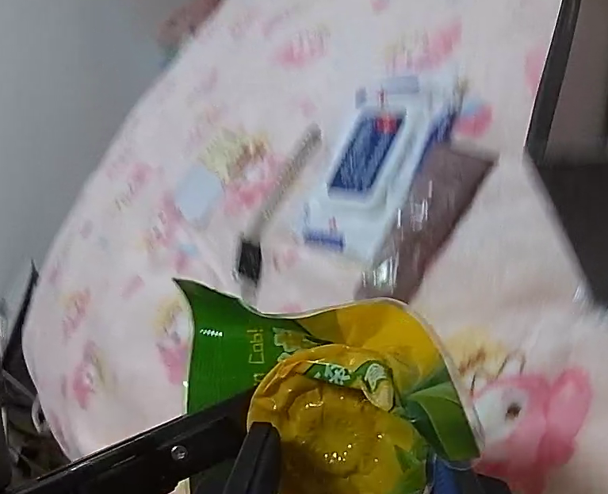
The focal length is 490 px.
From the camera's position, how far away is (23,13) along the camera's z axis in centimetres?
181.7

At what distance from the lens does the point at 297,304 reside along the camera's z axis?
13.40 inches

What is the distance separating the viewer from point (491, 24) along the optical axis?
0.366 metres

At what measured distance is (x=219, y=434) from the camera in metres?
0.133

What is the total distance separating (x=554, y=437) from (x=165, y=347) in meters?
0.314

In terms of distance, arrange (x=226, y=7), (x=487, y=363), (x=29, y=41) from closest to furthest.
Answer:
1. (x=487, y=363)
2. (x=226, y=7)
3. (x=29, y=41)

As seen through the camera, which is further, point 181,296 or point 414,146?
point 181,296

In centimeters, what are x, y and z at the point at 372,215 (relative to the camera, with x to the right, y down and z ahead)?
(4.8, -2.2, 33.9)

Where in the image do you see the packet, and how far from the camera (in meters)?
[335, 425], 0.111 meters

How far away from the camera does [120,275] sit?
0.579 m

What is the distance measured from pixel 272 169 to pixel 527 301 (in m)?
0.292

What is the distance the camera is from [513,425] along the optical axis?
19.5cm

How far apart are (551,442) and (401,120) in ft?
0.849

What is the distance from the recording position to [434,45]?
1.322ft

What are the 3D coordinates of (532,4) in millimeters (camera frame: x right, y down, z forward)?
(184, -212, 345)

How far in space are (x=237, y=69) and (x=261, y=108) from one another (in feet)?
0.635

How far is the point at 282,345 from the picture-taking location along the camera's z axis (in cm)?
15.3

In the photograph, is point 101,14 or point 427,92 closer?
point 427,92
